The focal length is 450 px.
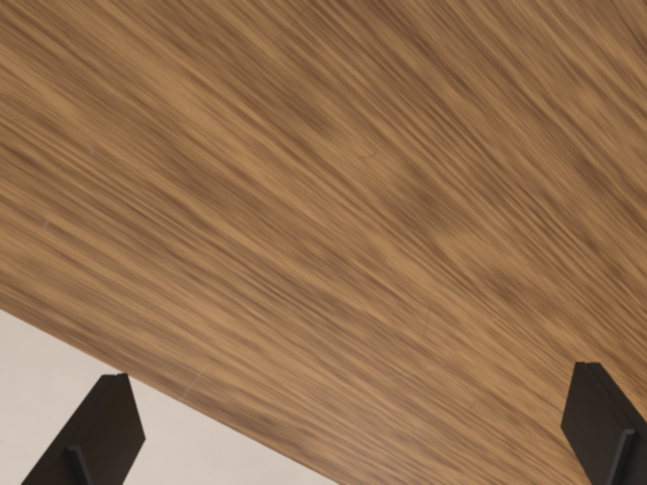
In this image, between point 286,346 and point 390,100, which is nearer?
point 390,100

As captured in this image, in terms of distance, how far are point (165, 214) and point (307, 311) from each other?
57 mm

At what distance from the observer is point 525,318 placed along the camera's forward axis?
0.535ft

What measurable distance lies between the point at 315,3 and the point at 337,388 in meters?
0.133

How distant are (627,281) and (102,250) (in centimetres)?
18.4

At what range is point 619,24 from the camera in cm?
12.2

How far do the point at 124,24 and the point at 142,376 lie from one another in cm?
11.8

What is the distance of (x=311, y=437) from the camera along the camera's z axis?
0.610ft

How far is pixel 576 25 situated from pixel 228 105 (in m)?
0.102

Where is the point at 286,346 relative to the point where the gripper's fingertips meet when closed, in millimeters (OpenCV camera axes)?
(-20, 4, 71)

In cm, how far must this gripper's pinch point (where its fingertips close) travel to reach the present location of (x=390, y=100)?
8.5

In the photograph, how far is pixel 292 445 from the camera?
0.615 feet

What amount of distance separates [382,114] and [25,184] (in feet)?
0.355

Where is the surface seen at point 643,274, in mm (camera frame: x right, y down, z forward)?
(118, 12, 156)

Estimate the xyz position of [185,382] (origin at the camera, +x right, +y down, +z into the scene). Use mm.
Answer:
(-51, 53, 173)

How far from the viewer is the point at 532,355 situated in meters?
0.170

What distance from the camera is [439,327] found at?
16.4 cm

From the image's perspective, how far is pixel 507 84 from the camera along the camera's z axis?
0.129 metres

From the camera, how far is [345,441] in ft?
0.614

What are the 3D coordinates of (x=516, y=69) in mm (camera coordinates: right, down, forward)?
(57, -51, 127)

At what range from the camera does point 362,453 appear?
19.0cm
